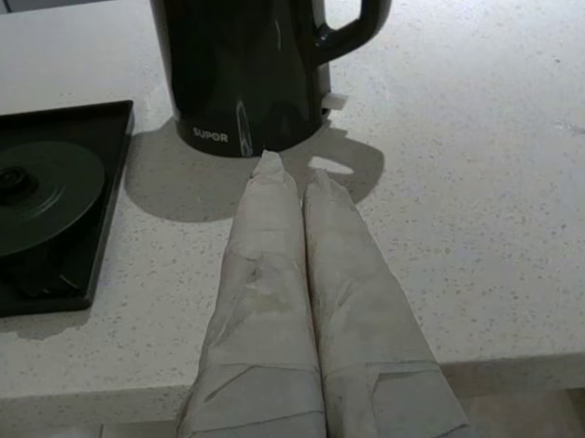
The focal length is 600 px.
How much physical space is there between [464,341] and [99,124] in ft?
1.222

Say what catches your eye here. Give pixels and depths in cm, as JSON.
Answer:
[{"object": "kettle", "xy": [255, 20], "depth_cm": 42.5}]

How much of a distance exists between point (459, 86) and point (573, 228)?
18.6 cm

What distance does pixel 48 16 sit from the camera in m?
0.750

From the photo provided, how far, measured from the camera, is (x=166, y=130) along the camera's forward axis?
53.4 centimetres

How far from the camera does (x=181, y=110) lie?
1.620 ft

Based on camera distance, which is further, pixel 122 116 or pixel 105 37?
pixel 105 37

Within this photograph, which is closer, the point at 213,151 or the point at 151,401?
the point at 151,401

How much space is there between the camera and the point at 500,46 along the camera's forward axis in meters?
0.587

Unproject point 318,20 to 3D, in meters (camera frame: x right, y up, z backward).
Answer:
(0.018, 0.147, -0.453)

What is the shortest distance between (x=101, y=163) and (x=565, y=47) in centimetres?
43.0

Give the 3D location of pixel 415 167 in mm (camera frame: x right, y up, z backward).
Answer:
(92, 39, -466)

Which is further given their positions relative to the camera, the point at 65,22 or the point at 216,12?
the point at 65,22

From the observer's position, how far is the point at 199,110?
1.568ft

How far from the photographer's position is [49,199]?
44.2 centimetres

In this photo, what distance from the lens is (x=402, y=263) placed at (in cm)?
39.4

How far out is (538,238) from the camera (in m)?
0.404

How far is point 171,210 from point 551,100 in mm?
325
